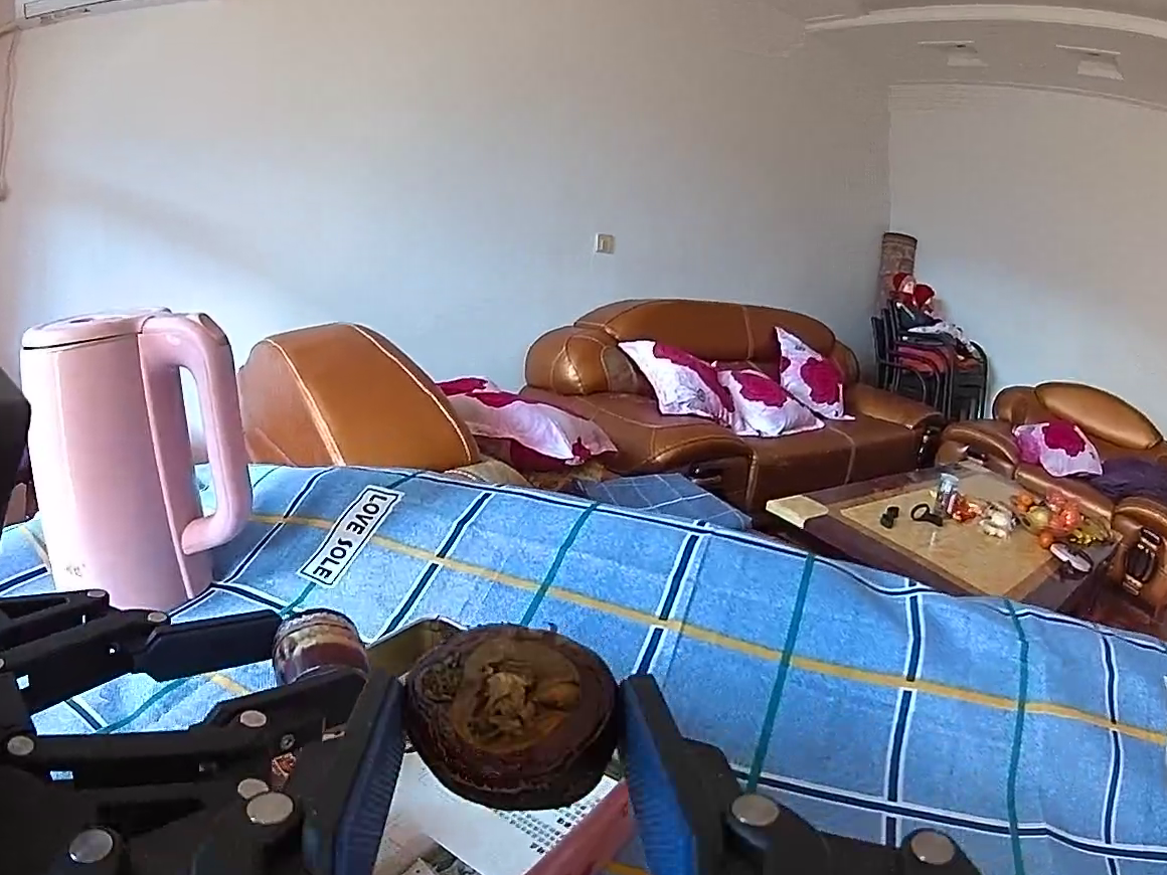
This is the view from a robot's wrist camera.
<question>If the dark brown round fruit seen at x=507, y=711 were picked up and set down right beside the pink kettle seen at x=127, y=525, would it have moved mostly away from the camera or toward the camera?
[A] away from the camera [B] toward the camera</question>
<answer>A</answer>
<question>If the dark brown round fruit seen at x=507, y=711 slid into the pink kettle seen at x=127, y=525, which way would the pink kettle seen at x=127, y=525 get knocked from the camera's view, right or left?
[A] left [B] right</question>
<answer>A</answer>
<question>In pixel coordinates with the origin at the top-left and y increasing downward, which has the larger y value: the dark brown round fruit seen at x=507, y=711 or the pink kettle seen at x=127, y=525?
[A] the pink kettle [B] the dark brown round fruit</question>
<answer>B</answer>
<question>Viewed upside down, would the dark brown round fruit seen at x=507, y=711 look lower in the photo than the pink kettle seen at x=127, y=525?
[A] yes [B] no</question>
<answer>B</answer>
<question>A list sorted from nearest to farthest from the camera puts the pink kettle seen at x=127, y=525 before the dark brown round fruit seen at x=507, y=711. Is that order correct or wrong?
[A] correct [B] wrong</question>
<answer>B</answer>
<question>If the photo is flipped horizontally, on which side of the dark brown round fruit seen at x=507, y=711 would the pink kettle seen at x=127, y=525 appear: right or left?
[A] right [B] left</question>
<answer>A</answer>
